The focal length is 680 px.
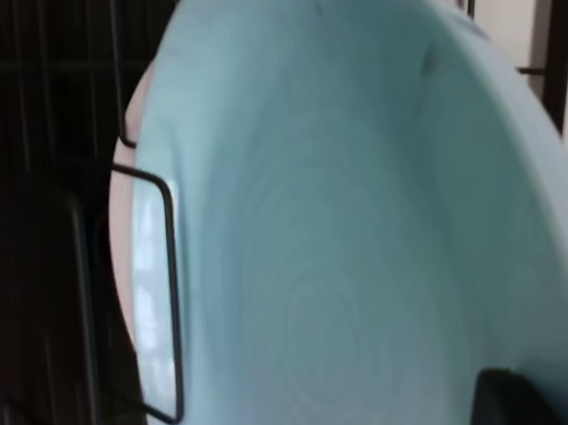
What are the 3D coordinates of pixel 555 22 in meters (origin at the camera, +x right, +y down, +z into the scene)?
(0.127, -0.089, 0.327)

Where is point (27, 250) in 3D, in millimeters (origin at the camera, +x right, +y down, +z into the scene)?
(-107, 16, 281)

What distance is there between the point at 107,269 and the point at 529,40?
9.05 inches

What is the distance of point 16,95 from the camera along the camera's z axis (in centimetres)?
26.8

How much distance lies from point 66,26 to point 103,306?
123 mm

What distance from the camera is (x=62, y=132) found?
0.932ft

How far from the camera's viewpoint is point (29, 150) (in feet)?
0.90

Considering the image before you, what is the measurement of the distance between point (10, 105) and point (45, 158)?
2.5cm

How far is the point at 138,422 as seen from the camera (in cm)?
33.6

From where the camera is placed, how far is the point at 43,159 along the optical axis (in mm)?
280

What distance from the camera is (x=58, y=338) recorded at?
297 millimetres

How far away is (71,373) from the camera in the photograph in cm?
30.5

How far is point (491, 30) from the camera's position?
1.156 feet

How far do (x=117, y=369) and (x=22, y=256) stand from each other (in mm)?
76

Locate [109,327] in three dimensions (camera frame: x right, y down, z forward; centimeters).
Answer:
(-8.2, 5.4, 31.5)

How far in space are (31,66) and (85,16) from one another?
32 millimetres

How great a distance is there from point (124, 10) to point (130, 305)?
13.5cm

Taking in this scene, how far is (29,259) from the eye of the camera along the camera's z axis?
0.28 meters
